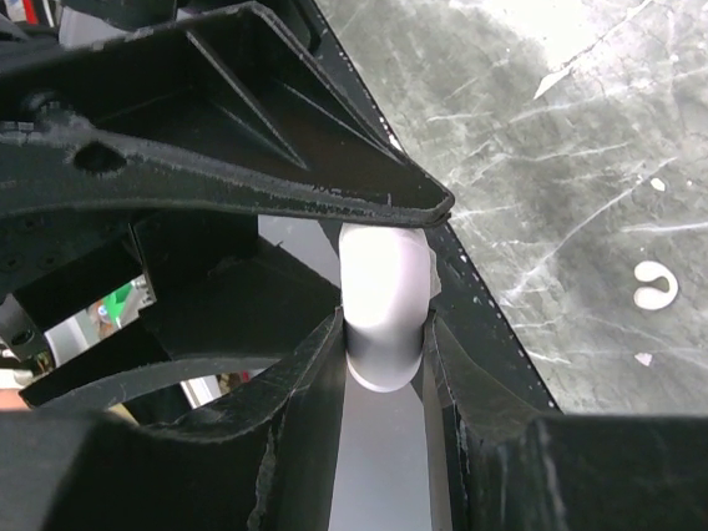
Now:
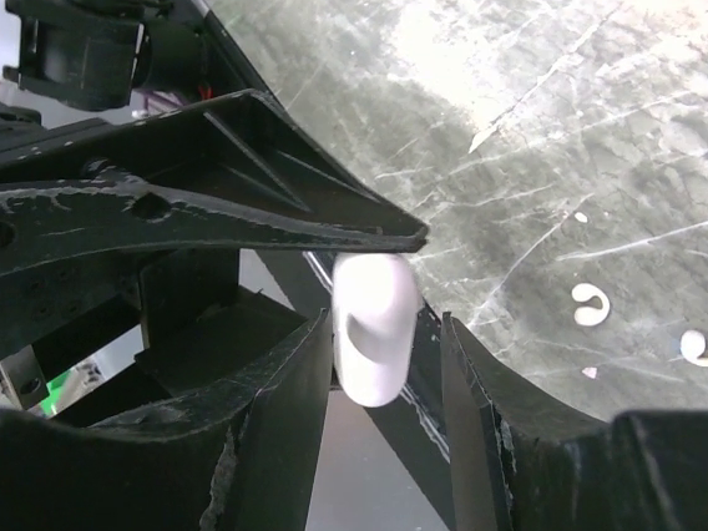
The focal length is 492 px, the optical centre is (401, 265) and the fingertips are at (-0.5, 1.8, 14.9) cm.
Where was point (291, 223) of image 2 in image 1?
[276, 185]
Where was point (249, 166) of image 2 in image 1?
[239, 105]
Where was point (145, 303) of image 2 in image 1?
[144, 258]
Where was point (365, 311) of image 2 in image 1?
[368, 298]
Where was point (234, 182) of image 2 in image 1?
[221, 125]
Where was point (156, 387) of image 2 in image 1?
[156, 346]
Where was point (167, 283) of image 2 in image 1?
[169, 236]
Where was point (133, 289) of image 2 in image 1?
[128, 237]
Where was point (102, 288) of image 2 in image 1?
[85, 237]
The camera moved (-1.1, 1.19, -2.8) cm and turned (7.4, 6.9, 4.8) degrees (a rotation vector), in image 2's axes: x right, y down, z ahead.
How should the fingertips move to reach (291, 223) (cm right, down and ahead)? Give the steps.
In image 1: (276, 185)
Lens distortion: small
With the camera's turn undone = (276, 185) rotated by (-7.4, -6.9, -4.8) degrees = (209, 261)
Parallax in x = 209 − 291 = -82 px
Pixels from centre = 209 − 401 = -192 px
Depth = (focal length × move right − pixels from centre × move ahead) ÷ parallax = (492 × (-1.1) − (-192) × (-2.8)) ÷ (-82) = (-541.2 − 537.6) ÷ (-82) = -1078.8 ÷ (-82) = 13.2 cm
Right of the camera = (x − centre x) × depth ÷ focal length = (291 − 401) × 13.2 ÷ 492 = -3.0 cm
Down from the camera = (y − centre y) × depth ÷ focal length = (223 − 265) × 13.2 ÷ 492 = -1.1 cm
Offset = (right, down, depth) − fingertips = (-3.0, -1.1, 13.2) − (-0.5, 1.8, 14.9) = (-2.5, -2.9, -1.7) cm
If I closed now, would that point be between the fingertips? no
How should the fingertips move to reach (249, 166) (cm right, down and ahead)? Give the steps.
In image 1: (239, 105)
Lens distortion: small
With the camera's turn undone = (239, 105) rotated by (-7.4, -6.9, -4.8) degrees = (166, 183)
Parallax in x = 166 − 249 = -83 px
Pixels from centre = 166 − 401 = -235 px
Depth = (focal length × move right − pixels from centre × move ahead) ÷ parallax = (492 × (-1.1) − (-235) × (-2.8)) ÷ (-83) = (-541.2 − 658) ÷ (-83) = -1199.2 ÷ (-83) = 14.4 cm
Right of the camera = (x − centre x) × depth ÷ focal length = (249 − 401) × 14.4 ÷ 492 = -4.4 cm
Down from the camera = (y − centre y) × depth ÷ focal length = (166 − 265) × 14.4 ÷ 492 = -2.9 cm
Offset = (right, down, depth) − fingertips = (-4.4, -2.9, 14.4) − (-0.5, 1.8, 14.9) = (-3.9, -4.7, -0.5) cm
If I closed now, would that point be between the fingertips? no
